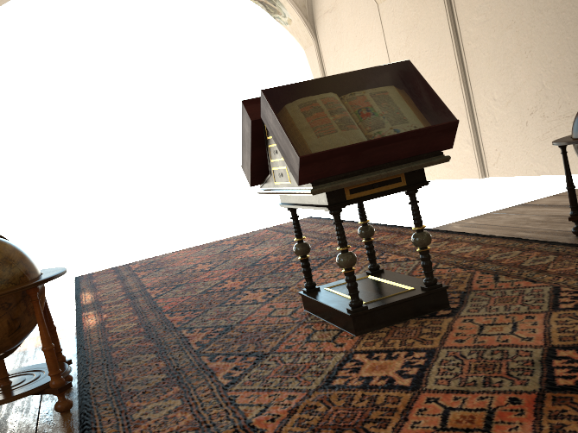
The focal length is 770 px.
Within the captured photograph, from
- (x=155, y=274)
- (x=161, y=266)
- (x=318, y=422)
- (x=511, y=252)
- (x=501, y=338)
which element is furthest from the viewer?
(x=161, y=266)

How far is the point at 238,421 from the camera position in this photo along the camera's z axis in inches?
176

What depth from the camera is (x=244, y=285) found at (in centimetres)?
896

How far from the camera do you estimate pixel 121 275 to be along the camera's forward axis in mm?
12566

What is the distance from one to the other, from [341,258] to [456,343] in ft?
3.70

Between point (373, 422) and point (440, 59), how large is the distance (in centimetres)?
1264

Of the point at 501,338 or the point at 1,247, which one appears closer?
the point at 501,338

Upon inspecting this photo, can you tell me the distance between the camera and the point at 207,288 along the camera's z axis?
30.8ft

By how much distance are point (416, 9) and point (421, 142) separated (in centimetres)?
1128

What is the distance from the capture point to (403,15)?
655 inches

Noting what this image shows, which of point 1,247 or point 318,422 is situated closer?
point 318,422

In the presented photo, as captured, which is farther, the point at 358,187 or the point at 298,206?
the point at 298,206

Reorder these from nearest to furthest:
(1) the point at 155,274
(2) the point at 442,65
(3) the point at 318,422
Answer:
1. (3) the point at 318,422
2. (1) the point at 155,274
3. (2) the point at 442,65

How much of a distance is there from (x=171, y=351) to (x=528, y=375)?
336 centimetres

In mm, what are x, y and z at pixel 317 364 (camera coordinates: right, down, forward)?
(195, 1011, 5215)

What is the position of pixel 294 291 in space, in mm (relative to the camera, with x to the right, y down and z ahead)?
(55, 779, 7970)

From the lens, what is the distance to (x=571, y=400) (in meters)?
3.68

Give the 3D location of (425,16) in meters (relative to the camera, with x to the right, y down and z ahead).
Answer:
(2.81, -4.11, 15.75)

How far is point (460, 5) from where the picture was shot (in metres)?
14.5

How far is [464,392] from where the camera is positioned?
4.10m

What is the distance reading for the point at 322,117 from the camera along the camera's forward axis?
555cm

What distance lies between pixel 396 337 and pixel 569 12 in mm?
8176

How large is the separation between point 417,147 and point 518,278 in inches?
62.2
